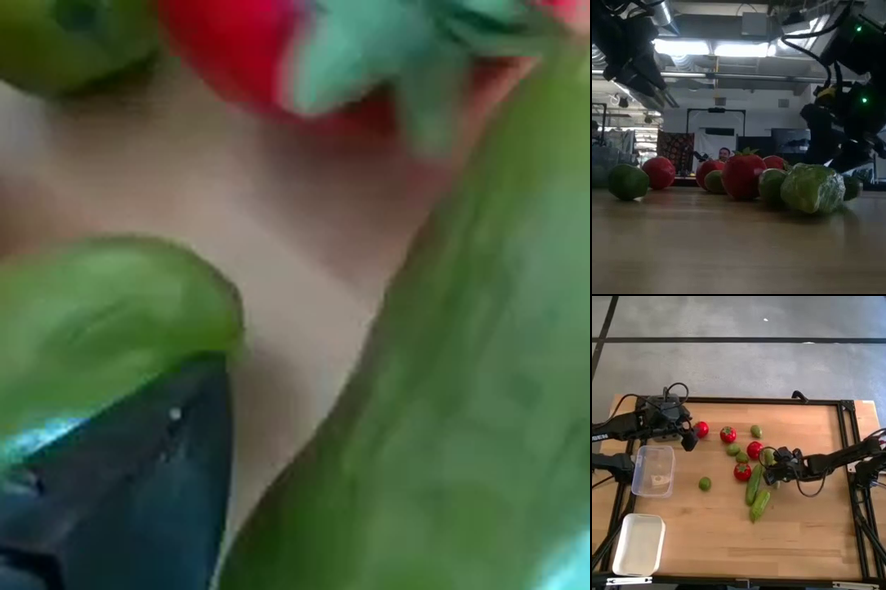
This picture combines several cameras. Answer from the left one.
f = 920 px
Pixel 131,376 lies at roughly 128 mm from the camera.
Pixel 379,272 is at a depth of 157 mm.
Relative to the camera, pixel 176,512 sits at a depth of 75 mm.
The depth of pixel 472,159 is 123 mm.
